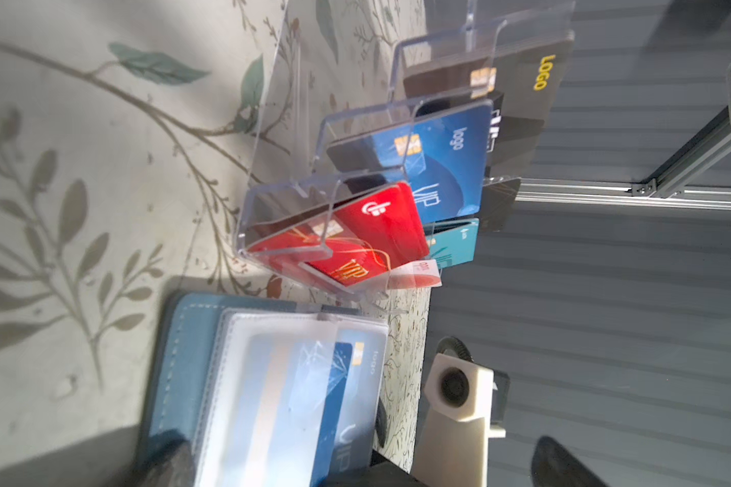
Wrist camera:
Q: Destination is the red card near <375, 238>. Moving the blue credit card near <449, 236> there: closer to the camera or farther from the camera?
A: closer
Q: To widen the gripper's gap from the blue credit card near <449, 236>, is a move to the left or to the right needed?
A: left
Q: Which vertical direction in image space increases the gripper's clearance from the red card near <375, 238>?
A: down
